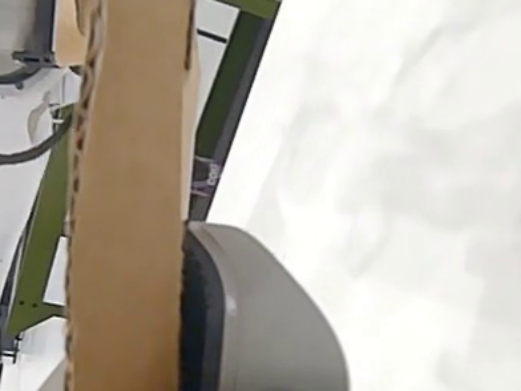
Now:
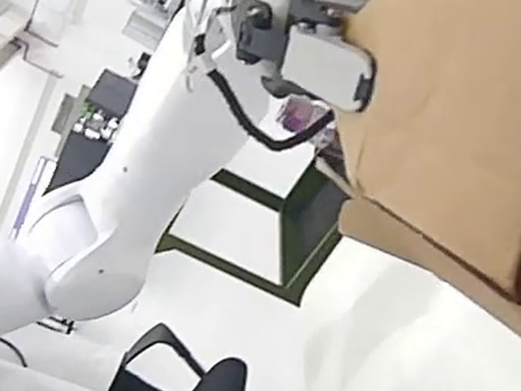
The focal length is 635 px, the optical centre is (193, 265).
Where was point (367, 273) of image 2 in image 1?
hidden
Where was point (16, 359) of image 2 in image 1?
out of view
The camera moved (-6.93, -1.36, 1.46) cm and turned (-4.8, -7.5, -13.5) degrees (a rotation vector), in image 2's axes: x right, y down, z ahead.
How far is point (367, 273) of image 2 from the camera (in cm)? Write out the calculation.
In image 1: hidden, so can't triangulate
Depth ≈ 66.8 cm
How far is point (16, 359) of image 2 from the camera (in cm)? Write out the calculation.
In image 1: out of view, so can't triangulate
Depth ≈ 96.0 cm
